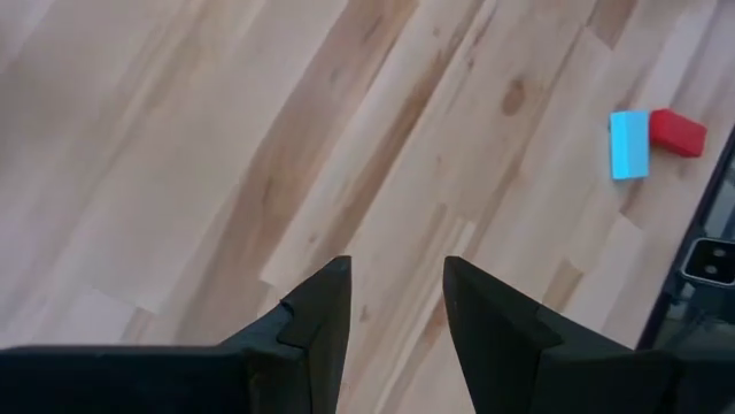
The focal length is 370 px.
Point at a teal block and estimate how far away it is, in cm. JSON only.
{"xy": [628, 121], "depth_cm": 32.7}
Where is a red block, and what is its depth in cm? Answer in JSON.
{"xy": [678, 132], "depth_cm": 34.5}
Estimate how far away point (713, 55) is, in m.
0.372
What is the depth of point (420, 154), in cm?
27.9
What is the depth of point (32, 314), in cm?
20.8
